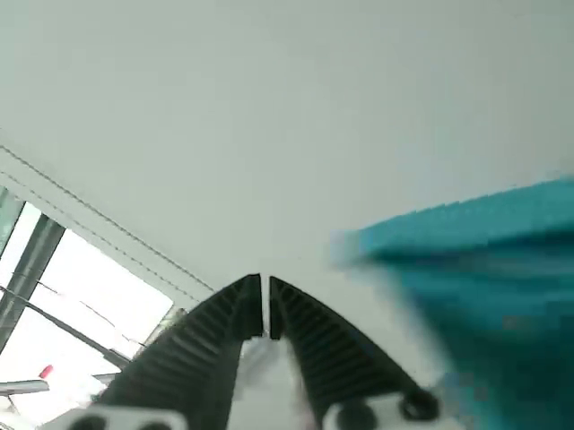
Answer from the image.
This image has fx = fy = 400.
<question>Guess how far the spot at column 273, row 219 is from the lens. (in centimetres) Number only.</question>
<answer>46.4</answer>
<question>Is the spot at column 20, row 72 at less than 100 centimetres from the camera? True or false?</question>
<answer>True.</answer>
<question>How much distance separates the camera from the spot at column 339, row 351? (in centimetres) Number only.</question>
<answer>9.5</answer>
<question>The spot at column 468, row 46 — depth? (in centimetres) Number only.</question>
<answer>35.2</answer>
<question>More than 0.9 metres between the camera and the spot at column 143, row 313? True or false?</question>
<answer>False.</answer>
